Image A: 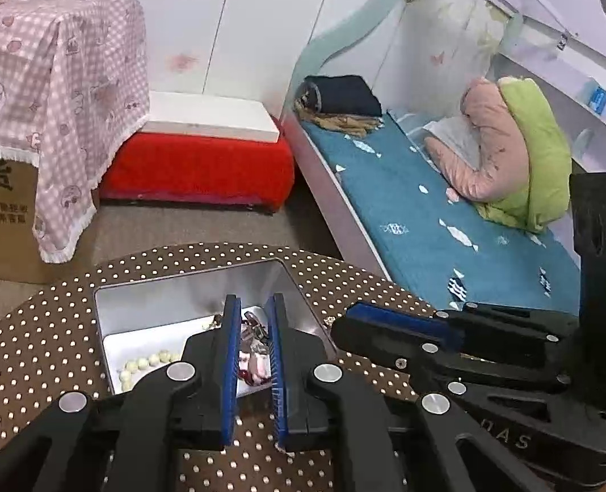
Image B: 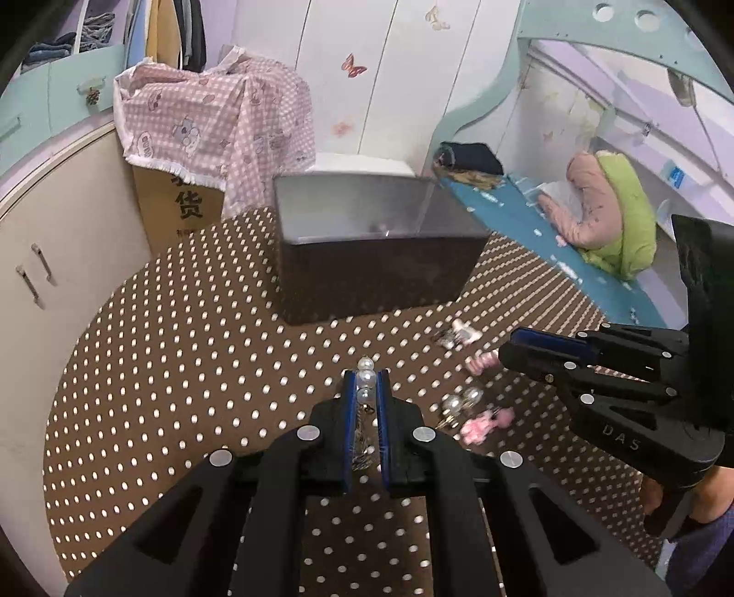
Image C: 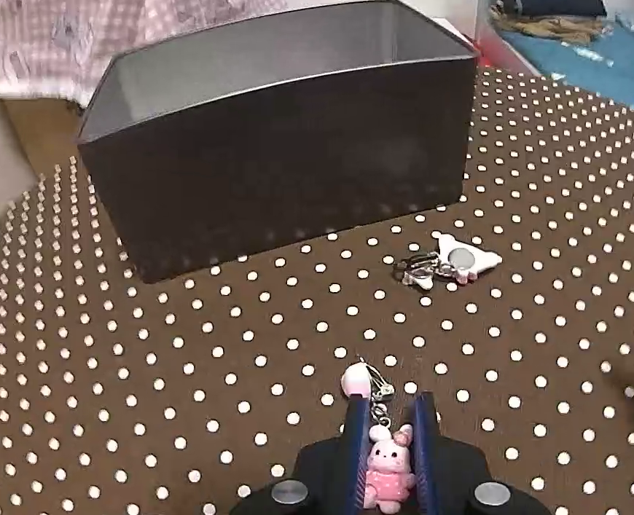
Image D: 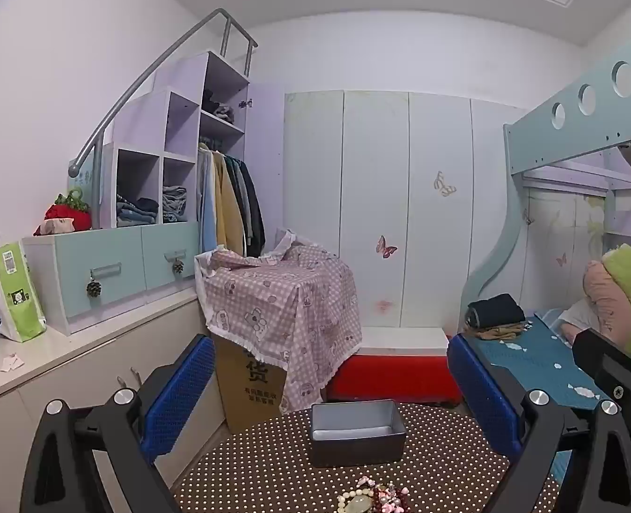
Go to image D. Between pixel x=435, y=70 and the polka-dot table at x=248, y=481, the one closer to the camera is the polka-dot table at x=248, y=481.
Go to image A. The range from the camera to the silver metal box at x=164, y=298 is 23.7 centimeters.
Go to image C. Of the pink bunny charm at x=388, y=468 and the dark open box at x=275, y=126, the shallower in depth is the pink bunny charm.
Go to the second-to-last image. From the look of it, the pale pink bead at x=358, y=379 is 13.0 centimeters from the camera.
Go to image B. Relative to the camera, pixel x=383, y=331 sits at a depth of 19.7 centimeters.
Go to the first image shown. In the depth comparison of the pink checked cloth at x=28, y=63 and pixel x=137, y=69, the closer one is the pink checked cloth at x=28, y=63.
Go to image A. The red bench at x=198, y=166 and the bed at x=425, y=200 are 84.0 centimeters apart.
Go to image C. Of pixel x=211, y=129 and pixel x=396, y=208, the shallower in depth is pixel x=211, y=129.
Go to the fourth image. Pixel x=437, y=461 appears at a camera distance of 34.9 centimeters.
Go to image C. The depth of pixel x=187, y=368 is 14.8 centimeters.
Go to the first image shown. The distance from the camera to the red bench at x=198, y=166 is 123.3 centimeters.
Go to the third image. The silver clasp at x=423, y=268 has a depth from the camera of 15.9 centimeters.
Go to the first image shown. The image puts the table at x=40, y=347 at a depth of 20.7 centimeters.
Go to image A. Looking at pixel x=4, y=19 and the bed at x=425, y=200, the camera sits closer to pixel x=4, y=19.
